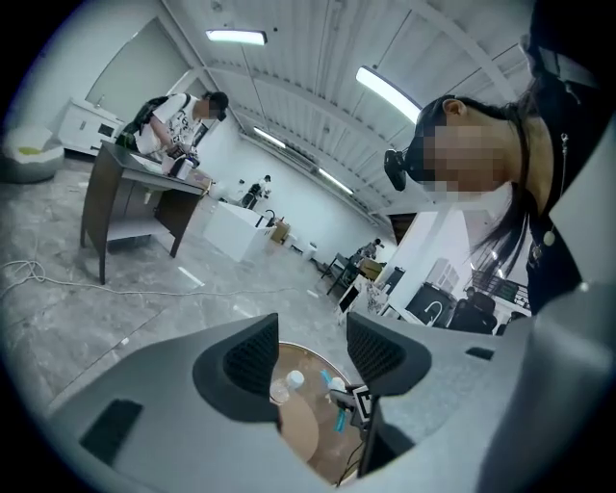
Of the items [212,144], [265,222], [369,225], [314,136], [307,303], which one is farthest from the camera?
[369,225]

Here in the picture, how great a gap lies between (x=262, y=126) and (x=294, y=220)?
3014 millimetres

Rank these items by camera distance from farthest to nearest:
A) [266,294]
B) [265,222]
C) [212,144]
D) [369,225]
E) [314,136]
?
[369,225], [212,144], [314,136], [265,222], [266,294]

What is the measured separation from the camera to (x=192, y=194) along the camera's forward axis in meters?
1.019

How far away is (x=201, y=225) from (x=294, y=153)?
3349 mm

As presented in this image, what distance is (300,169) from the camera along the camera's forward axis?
14.334 feet

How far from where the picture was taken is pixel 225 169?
4395 mm

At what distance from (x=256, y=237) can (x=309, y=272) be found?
1935mm

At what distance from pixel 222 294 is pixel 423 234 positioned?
339.0 cm

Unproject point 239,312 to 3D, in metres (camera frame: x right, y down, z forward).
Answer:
(-0.600, 0.611, 1.110)

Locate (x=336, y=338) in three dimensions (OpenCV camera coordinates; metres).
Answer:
(0.337, 1.196, 1.586)

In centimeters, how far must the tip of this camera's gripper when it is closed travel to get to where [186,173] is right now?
119.7

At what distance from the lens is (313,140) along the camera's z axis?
3152mm

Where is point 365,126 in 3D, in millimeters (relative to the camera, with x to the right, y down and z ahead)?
(888, -1819, 1864)

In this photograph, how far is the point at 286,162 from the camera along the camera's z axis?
172.86 inches

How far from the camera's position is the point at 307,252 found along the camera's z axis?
477.7cm

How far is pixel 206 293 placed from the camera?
1046 mm

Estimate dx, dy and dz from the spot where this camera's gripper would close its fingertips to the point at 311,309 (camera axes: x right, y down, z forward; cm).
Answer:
(2.5, 90.3, 182.1)

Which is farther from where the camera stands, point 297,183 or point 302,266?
point 297,183

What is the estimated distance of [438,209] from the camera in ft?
6.702

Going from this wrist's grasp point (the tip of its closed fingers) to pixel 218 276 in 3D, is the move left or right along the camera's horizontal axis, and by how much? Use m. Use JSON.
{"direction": "left", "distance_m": 0.939}

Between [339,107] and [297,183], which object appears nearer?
[339,107]

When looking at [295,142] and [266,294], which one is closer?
[266,294]

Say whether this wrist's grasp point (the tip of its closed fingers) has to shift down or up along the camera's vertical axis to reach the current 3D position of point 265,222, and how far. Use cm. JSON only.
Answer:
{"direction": "up", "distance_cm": 36.3}

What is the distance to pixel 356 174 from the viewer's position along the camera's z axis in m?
3.523

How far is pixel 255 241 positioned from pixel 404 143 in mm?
2705

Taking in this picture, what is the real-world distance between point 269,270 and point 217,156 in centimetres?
427.0
